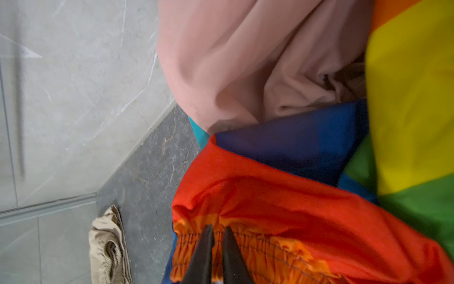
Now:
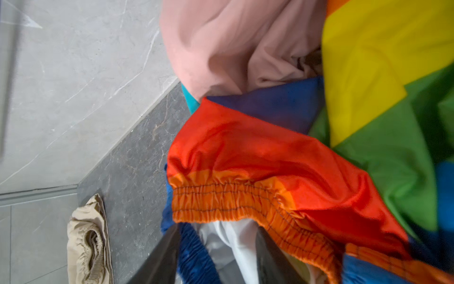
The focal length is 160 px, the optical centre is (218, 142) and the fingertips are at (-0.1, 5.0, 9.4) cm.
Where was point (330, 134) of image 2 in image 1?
[378, 179]
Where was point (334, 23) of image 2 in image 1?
[384, 39]
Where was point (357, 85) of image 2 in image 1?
[423, 124]
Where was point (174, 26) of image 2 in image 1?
[173, 56]
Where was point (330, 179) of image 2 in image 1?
[380, 246]
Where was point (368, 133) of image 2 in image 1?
[441, 188]
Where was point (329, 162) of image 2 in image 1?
[378, 226]
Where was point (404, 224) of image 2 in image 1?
out of view
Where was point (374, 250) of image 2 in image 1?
out of view
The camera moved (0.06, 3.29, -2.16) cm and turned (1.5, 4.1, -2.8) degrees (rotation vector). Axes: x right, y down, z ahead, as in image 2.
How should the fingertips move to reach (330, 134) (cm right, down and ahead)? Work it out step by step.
Match in image 1: (378, 179)
Lens distortion: small
Without the rotation = (378, 179) rotated by (-1.5, -4.1, 2.8) degrees = (356, 188)
Disparity in y = 188 - 134 = 54 px
Pixels from centre = 188 - 142 = 46 px
Depth = (focal length · move down - pixels from centre · move ahead) / disparity = (160 · 3.29 - 46 · (-2.16)) / 54 = (526.4 - (-99.36)) / 54 = 625.76 / 54 = 11.6 cm
Right of the camera = (x - centre x) · depth / focal length = (330 - 218) · 11.6 / 160 = 8.1 cm
Down from the camera = (y - centre y) · depth / focal length = (134 - 142) · 11.6 / 160 = -0.6 cm
From the fingertips = (right, down, depth) - fingertips = (8.1, -0.6, 11.6) - (-0.1, 5.0, 9.4) = (8.2, -5.6, 2.2) cm
Between the fingers? no
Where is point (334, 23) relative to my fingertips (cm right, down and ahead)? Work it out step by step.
Match in image 1: (384, 39)
Lens distortion: small, but non-square pixels can throw off triangulation
Estimated depth ≈ 10.7 cm
Right of the camera ≈ 7.8 cm
Down from the camera ≈ -7.5 cm
From the fingertips = (right, down, depth) - fingertips = (7.8, -7.5, 10.7) - (-0.1, 5.0, 9.4) = (7.9, -12.5, 1.3) cm
Between the fingers? no
